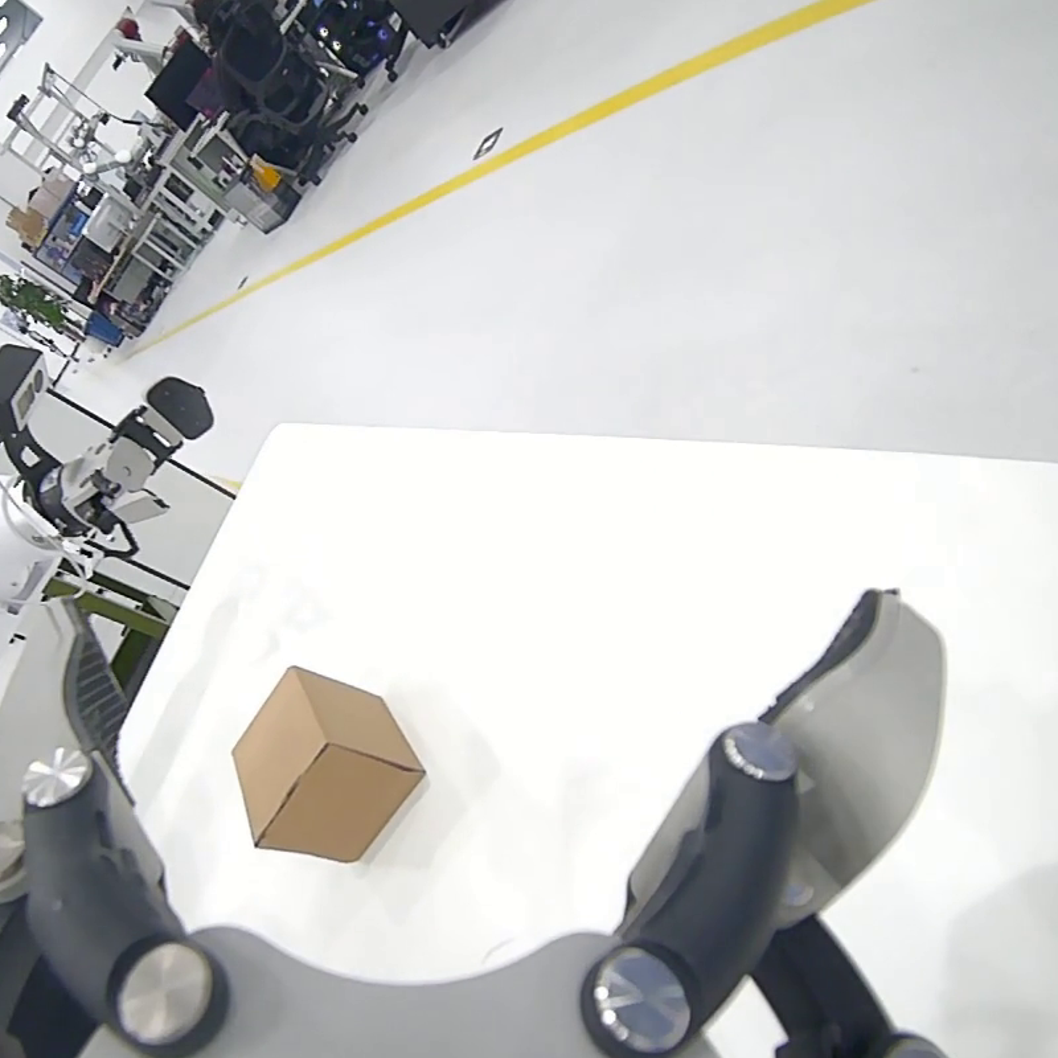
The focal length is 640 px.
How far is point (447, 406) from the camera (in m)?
1.817
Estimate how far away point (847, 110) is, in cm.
121.8
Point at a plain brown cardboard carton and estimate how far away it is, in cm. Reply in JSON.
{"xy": [323, 763], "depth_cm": 36.9}
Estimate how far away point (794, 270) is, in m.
1.146
